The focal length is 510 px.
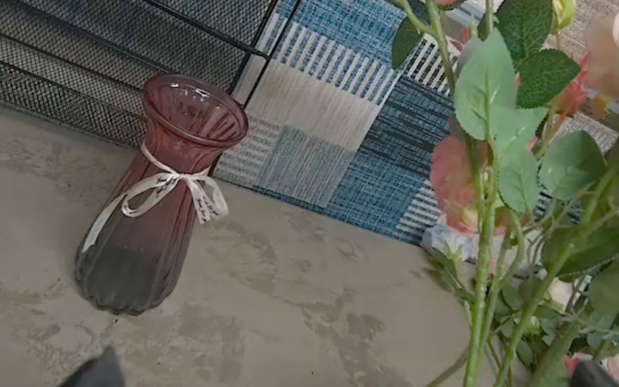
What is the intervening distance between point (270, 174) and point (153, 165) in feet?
1.204

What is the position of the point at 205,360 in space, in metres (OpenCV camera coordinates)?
(-0.102, 0.151, 0.557)

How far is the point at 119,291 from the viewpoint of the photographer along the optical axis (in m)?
0.526

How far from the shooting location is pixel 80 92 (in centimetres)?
67.2

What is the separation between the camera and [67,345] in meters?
0.500

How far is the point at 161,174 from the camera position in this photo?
0.461 metres

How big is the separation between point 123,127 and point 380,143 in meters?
0.385

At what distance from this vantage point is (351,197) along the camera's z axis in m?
0.872

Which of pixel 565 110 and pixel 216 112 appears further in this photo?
pixel 216 112

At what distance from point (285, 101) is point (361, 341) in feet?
1.076

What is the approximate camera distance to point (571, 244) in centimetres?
29.6

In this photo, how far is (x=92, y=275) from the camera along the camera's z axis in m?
0.520

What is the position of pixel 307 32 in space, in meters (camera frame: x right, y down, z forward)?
(-0.002, -0.216, 0.699)

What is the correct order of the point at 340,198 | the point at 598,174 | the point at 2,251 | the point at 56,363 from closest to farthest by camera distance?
the point at 598,174, the point at 56,363, the point at 2,251, the point at 340,198

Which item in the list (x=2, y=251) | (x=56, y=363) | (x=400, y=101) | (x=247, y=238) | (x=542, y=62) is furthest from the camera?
(x=400, y=101)

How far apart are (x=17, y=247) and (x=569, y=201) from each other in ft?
1.671

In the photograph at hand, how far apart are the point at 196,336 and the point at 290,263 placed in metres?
0.184

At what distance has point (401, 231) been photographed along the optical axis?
93.1 cm

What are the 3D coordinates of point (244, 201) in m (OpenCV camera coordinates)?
(-0.095, 0.004, 0.773)

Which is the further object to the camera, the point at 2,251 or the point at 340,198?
the point at 340,198

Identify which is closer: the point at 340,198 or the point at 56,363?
the point at 56,363

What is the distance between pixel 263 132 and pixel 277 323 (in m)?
0.273

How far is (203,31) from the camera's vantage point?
2.137 ft
